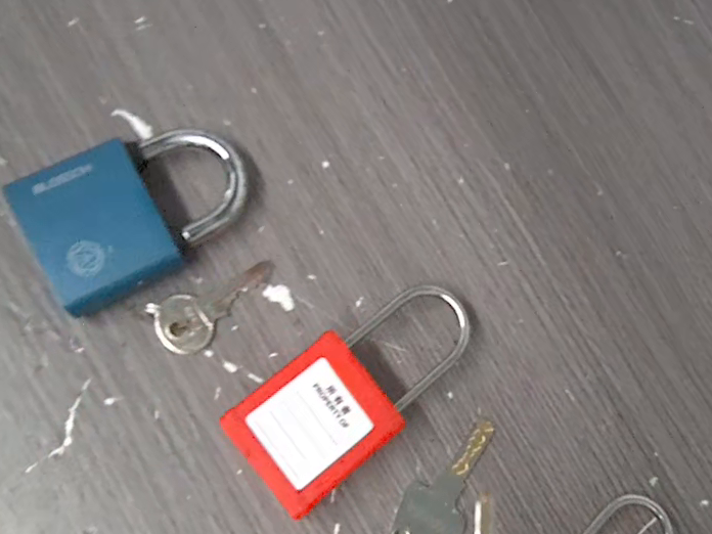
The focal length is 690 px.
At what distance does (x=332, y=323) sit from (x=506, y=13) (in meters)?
0.139

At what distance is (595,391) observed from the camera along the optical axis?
0.243 meters

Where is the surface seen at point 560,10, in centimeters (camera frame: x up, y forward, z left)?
(9.8, 29.0, -8.6)

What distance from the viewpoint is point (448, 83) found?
0.278 meters

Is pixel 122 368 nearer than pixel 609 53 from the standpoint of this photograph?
Yes

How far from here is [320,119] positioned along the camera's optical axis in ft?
0.893

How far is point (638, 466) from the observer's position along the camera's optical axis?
9.27 inches

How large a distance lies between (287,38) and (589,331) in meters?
0.153

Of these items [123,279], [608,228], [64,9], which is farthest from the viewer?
[64,9]

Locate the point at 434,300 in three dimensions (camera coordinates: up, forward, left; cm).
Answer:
(-1.2, 25.3, -3.0)

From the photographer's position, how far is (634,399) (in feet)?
0.796

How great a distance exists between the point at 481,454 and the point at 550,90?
140mm

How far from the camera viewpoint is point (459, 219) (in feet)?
0.860

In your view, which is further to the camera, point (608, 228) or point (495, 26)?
point (495, 26)

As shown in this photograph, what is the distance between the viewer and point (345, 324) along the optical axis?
0.250 metres

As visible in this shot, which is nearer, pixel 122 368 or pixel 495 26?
pixel 122 368

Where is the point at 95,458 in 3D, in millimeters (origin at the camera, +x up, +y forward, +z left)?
(-60, 236, 82)

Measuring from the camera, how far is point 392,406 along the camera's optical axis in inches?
8.73

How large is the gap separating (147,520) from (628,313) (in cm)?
18.3

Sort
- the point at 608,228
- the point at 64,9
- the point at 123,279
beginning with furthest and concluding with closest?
the point at 64,9, the point at 608,228, the point at 123,279

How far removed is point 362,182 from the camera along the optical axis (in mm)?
265

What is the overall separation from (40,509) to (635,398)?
8.06 inches

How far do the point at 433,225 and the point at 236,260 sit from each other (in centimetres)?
7.1
